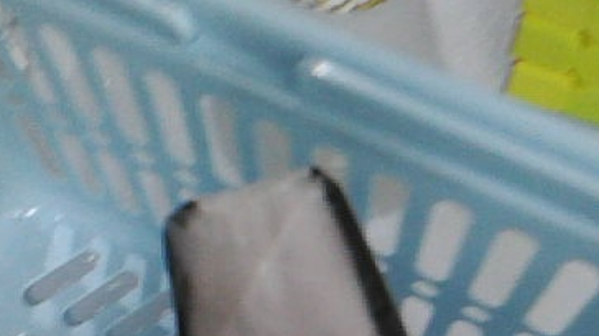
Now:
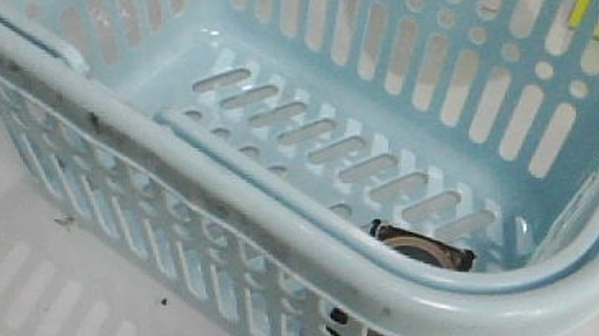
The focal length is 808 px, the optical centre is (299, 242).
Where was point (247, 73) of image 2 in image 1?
[93, 259]
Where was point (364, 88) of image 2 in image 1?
hidden
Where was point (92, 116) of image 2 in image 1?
out of view
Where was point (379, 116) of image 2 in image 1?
hidden
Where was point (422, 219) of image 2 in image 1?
out of view
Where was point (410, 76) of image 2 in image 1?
hidden
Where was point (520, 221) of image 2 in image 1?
out of view
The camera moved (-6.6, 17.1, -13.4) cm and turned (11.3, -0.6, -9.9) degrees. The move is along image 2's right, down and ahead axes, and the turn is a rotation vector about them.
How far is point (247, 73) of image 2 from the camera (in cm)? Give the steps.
Same point in image 1: (93, 259)
Lens distortion: small
Corrected for the turn = (93, 259) rotated by (-11.3, 0.6, 9.9) degrees = (84, 384)
Parallax in y = 384 - 73 = 311 px
Pixels from centre = 384 - 242 = 142 px
Depth = (focal length · move down - pixels from centre · move ahead) / parallax = (808 · 17.1 - 142 · (-13.4)) / 311 = (13816.8 - (-1902.8)) / 311 = 15719.6 / 311 = 50.5 cm
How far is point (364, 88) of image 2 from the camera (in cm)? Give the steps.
Same point in image 1: hidden, so can't triangulate
Estimated depth ≈ 48.2 cm
